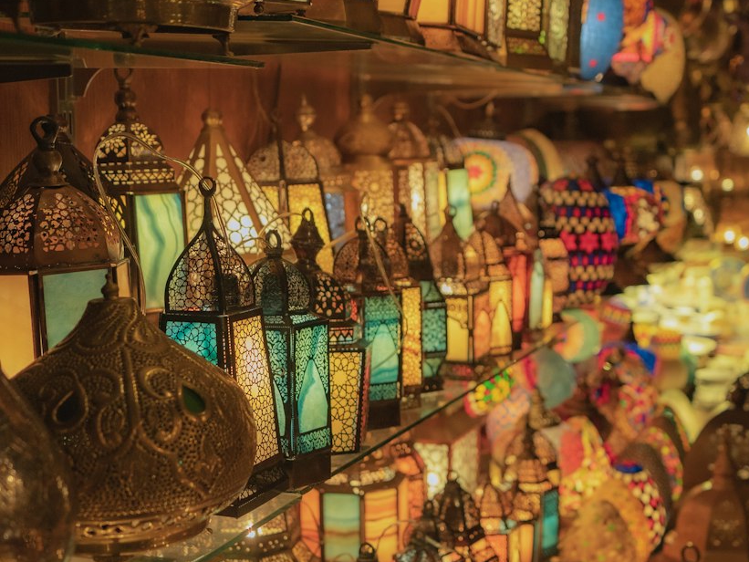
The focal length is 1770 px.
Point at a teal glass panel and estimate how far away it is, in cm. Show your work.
Pixel: (158, 240)
Opposite edges: (155, 308), (161, 195)
Span in the image = √((161 − 155)² + (308 − 195)²) = 113 px
True span ≈ 11.1 cm
Distance from the camera = focal length × true span ÷ span in the image = 1770 × 11.1 ÷ 113 = 173.9 cm
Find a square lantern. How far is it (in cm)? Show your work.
Pixel: (227, 335)
Opposite edges: (200, 182), (274, 494)
Span in the image = √((274 − 200)² + (494 − 182)²) = 321 px
True span ≈ 28.8 cm
Distance from the camera = focal length × true span ÷ span in the image = 1770 × 28.8 ÷ 321 = 158.8 cm
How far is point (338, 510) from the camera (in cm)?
215.3
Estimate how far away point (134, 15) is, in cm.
131.8
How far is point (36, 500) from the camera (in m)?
1.230
